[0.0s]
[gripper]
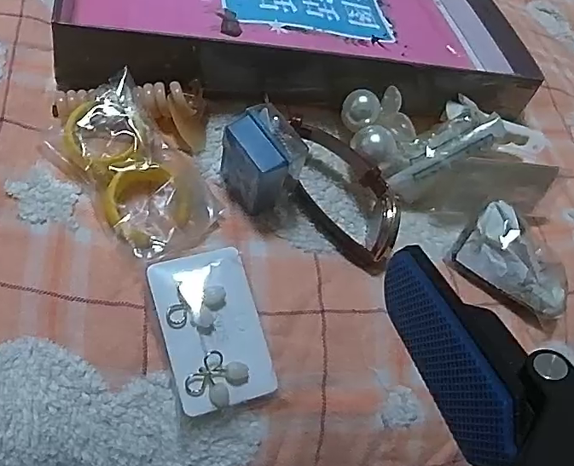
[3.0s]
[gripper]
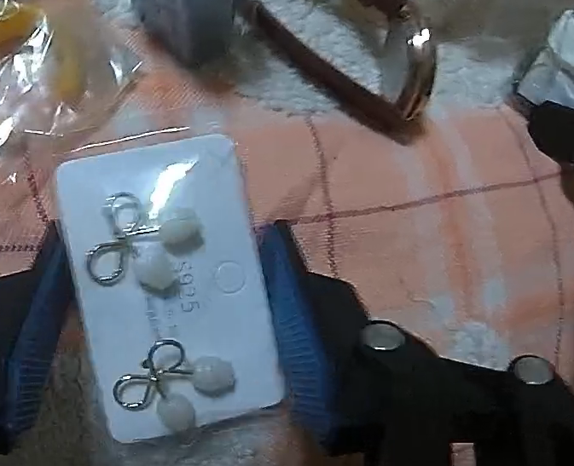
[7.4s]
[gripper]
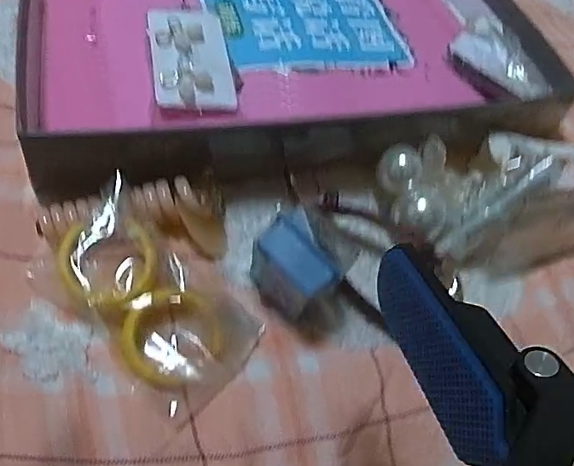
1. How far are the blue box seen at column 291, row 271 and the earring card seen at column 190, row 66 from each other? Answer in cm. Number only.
12.2
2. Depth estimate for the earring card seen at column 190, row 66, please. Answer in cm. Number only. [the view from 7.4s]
24.3
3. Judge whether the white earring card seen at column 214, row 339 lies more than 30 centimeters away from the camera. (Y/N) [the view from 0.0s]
N
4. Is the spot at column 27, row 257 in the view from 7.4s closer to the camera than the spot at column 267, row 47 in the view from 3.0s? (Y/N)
N
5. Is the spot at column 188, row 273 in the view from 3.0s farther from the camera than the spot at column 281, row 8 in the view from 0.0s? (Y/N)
N
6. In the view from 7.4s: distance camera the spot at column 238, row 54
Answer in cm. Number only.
26.7
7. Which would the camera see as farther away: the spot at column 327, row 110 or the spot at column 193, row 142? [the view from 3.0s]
spot at column 327, row 110
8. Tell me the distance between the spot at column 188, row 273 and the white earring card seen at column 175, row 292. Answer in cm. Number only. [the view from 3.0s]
0.5
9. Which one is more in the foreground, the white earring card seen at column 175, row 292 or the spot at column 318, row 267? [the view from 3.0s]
white earring card seen at column 175, row 292
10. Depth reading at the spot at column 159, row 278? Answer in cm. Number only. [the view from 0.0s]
20.6
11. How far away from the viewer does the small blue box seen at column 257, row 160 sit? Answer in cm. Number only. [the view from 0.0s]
21.7
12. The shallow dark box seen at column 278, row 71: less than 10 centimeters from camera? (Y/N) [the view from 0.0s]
N
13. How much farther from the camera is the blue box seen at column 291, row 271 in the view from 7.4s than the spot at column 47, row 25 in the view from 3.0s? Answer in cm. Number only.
6.5
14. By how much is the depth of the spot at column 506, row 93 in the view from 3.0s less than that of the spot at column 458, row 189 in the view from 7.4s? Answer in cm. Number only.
6.7
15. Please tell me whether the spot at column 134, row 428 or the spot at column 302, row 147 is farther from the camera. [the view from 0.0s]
spot at column 302, row 147
